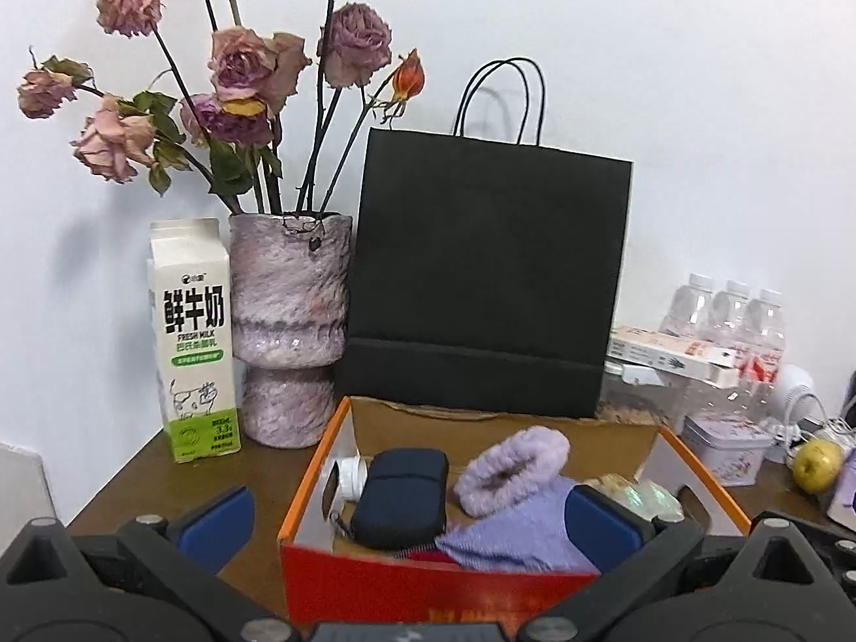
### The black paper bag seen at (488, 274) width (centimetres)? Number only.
24.8

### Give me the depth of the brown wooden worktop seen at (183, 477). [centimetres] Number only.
41.6

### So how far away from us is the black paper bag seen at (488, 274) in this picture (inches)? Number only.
17.0

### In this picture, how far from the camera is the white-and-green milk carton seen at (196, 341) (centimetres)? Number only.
41.6

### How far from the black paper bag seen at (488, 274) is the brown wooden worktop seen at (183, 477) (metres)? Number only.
0.340

